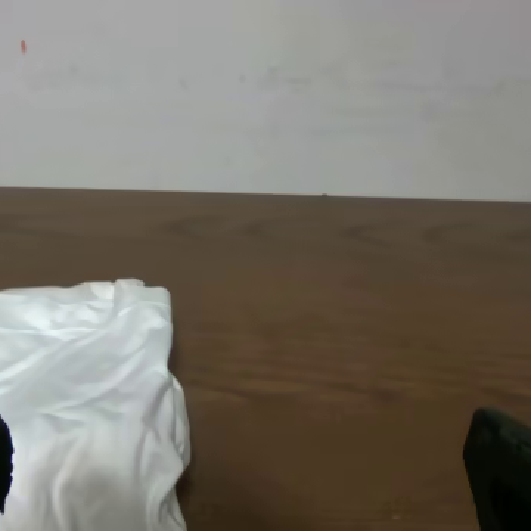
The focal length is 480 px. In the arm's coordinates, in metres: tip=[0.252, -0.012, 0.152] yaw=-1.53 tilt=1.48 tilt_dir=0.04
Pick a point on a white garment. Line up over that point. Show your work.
White garment: pixel (46, 356)
Where the gripper would land: below the image
Error right in the image ≈ -0.099 m
Error up in the image ≈ 0.148 m
Image right, in the arm's axes = (cos(yaw), sin(yaw)) = (cos(-1.53), sin(-1.53)) = (0.041, -0.999)
Image up, in the arm's axes = (-sin(yaw), cos(yaw)) = (0.999, 0.041)
Move = error right × image right + error up × image up = -0.099 × (0.041, -0.999) + 0.148 × (0.999, 0.041) = (0.144, 0.105) m
Goal = tip + move = (0.252, -0.012) + (0.144, 0.105) = (0.396, 0.093) m
Length of the move = √(0.144² + 0.105²) = 0.178 m
Already lined up (within 0.02 m)? 0.178 ≥ 0.02, so no
